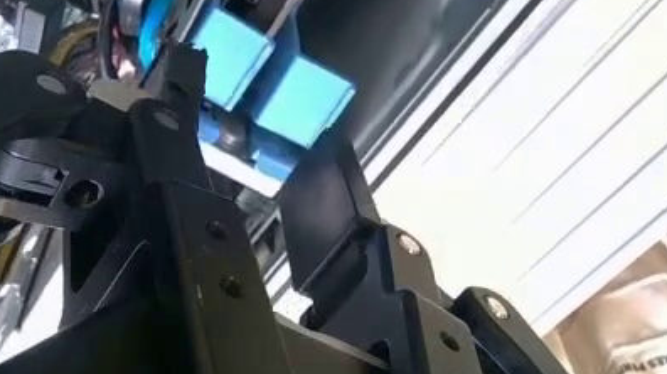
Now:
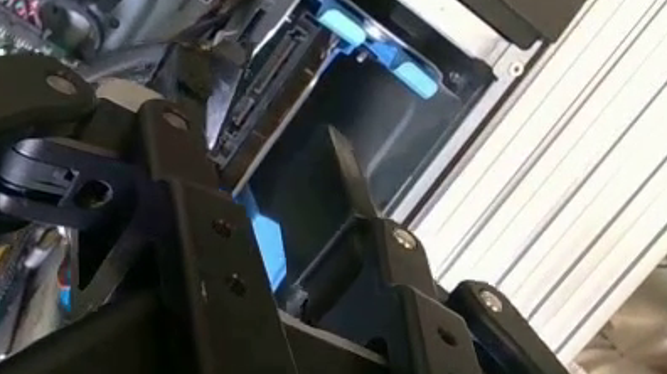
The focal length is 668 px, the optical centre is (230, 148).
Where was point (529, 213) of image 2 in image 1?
[653, 53]
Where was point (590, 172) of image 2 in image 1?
out of view
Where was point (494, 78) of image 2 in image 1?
out of view
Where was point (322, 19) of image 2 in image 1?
out of view
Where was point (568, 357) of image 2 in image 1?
out of view
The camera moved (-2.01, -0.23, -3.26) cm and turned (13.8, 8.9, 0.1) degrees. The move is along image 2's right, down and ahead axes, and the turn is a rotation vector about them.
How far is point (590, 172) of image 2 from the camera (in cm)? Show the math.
In image 1: out of view, so can't triangulate
Estimated depth ≈ 42.9 cm
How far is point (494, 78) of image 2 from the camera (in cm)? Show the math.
In image 1: out of view, so can't triangulate
Estimated depth ≈ 21.4 cm
